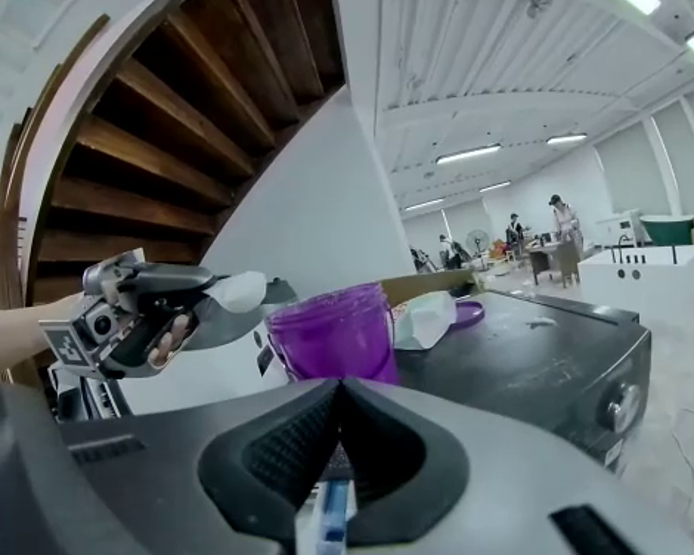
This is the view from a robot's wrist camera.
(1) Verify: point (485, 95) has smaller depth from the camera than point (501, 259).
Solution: Yes
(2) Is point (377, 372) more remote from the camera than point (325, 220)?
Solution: No
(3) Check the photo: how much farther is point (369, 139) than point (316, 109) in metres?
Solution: 0.24
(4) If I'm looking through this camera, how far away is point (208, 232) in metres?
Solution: 1.55
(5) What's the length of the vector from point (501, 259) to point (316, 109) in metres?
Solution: 4.35
